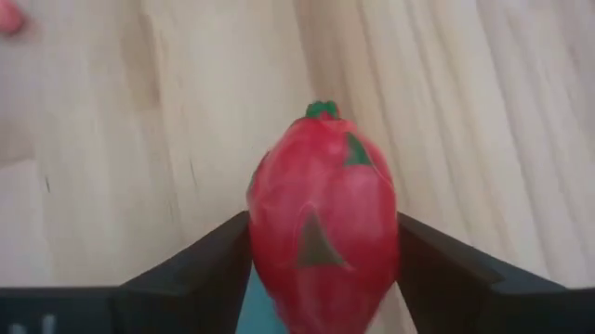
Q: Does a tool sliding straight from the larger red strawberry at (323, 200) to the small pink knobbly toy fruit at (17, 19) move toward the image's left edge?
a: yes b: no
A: a
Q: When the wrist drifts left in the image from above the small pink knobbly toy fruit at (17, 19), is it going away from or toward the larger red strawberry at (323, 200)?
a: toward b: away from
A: b
